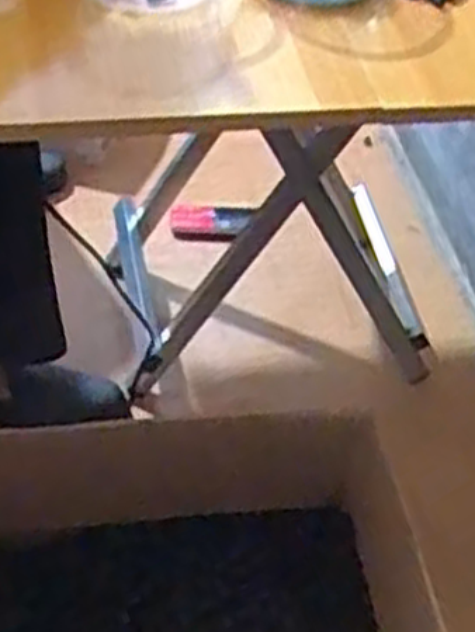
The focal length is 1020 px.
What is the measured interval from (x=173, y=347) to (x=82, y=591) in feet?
1.040

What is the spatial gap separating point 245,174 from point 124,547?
0.559m

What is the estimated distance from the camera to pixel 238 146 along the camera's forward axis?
4.339 ft

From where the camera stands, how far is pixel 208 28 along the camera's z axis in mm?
881

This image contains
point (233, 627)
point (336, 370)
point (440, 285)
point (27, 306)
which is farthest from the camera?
point (440, 285)

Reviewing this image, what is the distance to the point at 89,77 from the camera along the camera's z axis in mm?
891

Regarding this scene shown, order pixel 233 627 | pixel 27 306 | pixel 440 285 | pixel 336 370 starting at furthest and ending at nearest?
pixel 440 285, pixel 336 370, pixel 27 306, pixel 233 627

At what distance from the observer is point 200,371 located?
4.196 feet

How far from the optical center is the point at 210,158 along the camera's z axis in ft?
4.345

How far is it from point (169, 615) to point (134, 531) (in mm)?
96

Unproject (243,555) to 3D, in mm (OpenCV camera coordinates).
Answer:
(6, 237, 993)

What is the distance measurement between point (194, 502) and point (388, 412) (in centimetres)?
34.8

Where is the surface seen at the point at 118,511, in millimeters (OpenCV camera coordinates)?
(-118, 195, 1006)

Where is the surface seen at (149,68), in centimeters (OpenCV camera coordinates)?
(-7.5, -21.2, 89.6)

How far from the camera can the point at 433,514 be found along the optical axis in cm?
119.9

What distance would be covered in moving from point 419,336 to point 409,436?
0.125 meters

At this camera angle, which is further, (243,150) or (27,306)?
(243,150)

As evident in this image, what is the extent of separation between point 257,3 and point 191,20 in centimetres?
7.3

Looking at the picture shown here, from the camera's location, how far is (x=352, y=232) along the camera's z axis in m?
1.460

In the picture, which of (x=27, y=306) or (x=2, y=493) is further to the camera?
(x=27, y=306)

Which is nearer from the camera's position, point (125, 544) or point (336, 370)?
point (125, 544)

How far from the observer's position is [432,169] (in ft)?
4.904

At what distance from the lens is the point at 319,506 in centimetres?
100.7
